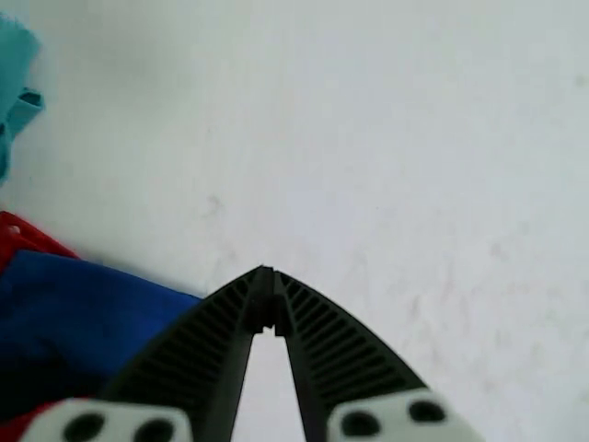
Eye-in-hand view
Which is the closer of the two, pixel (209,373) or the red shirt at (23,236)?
pixel (209,373)
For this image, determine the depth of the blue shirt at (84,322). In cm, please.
21.8
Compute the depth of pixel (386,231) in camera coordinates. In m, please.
0.222
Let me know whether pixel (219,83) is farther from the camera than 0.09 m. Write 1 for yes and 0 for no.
1
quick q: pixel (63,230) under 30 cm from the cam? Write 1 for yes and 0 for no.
1
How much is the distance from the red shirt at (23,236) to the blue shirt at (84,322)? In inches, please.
2.1
